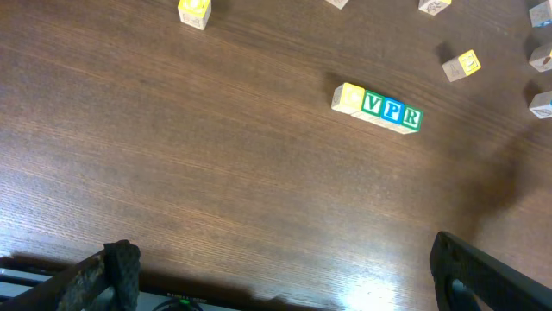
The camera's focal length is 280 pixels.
depth to the blue block at pixel <393, 107>:
0.372 m
the yellow cube at pixel <348, 100> separation from fingertips:
0.300 m
lateral gap to the blue block at pixel <393, 107>:
0.156 m to the right
